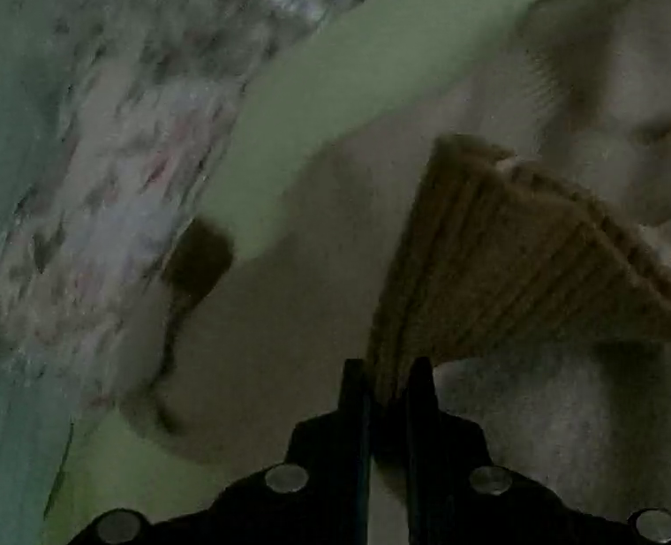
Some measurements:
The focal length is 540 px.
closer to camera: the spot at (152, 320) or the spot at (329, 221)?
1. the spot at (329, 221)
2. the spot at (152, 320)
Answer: 1
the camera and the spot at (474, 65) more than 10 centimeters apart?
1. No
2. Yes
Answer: 2
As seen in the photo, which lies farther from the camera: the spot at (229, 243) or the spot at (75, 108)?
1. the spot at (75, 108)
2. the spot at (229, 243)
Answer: 1
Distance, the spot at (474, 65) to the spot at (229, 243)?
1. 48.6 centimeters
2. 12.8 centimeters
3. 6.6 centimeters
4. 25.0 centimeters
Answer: 4
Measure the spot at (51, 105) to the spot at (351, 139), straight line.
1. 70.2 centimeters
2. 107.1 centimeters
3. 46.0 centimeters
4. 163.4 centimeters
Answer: 3
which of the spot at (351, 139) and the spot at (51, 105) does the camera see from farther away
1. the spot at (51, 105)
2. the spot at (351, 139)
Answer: 1
